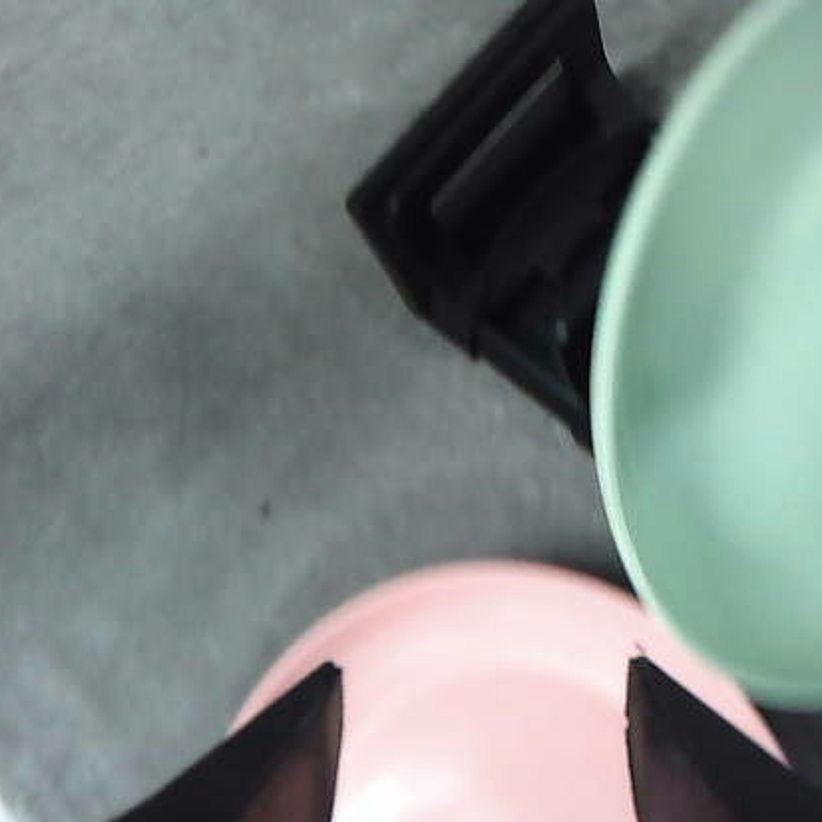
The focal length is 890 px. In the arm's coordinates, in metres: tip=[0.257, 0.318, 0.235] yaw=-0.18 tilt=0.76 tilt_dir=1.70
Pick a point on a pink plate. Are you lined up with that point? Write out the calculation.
Pink plate: pixel (484, 799)
Going straight down, the gripper lands at: (640, 761)
Gap right in the picture ~ -0.055 m
Gap up in the picture ~ -0.013 m
Picture right, in the arm's axes = (cos(yaw), sin(yaw)) = (cos(-0.18), sin(-0.18)) = (0.984, -0.179)
Picture up, in the arm's axes = (-sin(yaw), cos(yaw)) = (0.179, 0.984)
Move = gap right * picture right + gap up * picture up = -0.055 * (0.984, -0.179) + (-0.013) * (0.179, 0.984) = (-0.056, -0.003) m
Target = tip + move = (0.257, 0.318) + (-0.056, -0.003) = (0.201, 0.315) m
Length of the move = sqrt((-0.056)**2 + (-0.003)**2) = 0.056 m
Lined up (within 0.02 m)? 0.056 >= 0.02, so no
